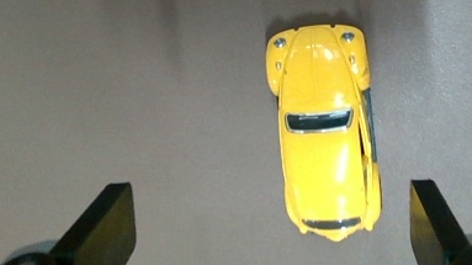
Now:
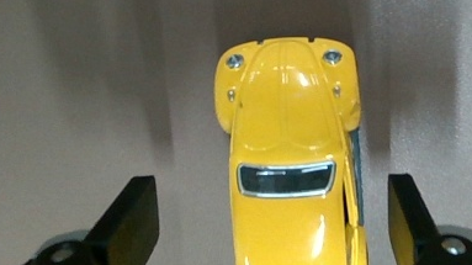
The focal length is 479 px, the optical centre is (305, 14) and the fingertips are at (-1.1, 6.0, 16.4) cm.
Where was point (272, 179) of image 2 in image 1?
[309, 121]
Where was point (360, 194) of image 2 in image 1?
[373, 137]
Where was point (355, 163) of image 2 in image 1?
[368, 115]
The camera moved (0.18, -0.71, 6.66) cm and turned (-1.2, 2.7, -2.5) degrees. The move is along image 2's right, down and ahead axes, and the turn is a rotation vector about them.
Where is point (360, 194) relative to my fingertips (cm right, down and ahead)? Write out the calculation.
In image 1: (373, 137)
Lens distortion: small
Corrected for the turn = (373, 137) rotated by (1.2, -2.7, 2.5) degrees = (345, 128)
Disparity in y = 128 - 194 = -66 px
Pixels from centre = 128 - 14 = 114 px
Depth = (focal length * move down - pixels from centre * move ahead) / disparity = (479 * (-0.71) - 114 * 6.66) / (-66) = (-340.09 - 759.24) / (-66) = -1099.33 / (-66) = 16.7 cm
Right of the camera = (x - centre x) * depth / focal length = (360 - 305) * 16.7 / 479 = 1.9 cm
Down from the camera = (y - centre y) * depth / focal length = (194 - 14) * 16.7 / 479 = 6.3 cm
From the fingertips = (right, down, depth) - fingertips = (1.9, 6.3, 16.7) - (-1.1, 6.0, 16.4) = (3.0, 0.3, 0.3) cm
Would closing now pinch that exact spot? maybe
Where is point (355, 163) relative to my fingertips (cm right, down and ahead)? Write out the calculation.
In image 1: (368, 115)
Lens distortion: small
Corrected for the turn = (368, 115) rotated by (1.2, -2.7, 2.5) degrees = (341, 106)
Disparity in y = 106 - 163 = -57 px
Pixels from centre = 106 - 14 = 92 px
Depth = (focal length * move down - pixels from centre * move ahead) / disparity = (479 * (-0.71) - 92 * 6.66) / (-57) = (-340.09 - 612.72) / (-57) = -952.81 / (-57) = 16.7 cm
Right of the camera = (x - centre x) * depth / focal length = (355 - 305) * 16.7 / 479 = 1.7 cm
Down from the camera = (y - centre y) * depth / focal length = (163 - 14) * 16.7 / 479 = 5.2 cm
From the fingertips = (right, down, depth) - fingertips = (1.7, 5.2, 16.7) - (-1.1, 6.0, 16.4) = (2.8, -0.8, 0.3) cm
Would closing now pinch that exact spot? maybe
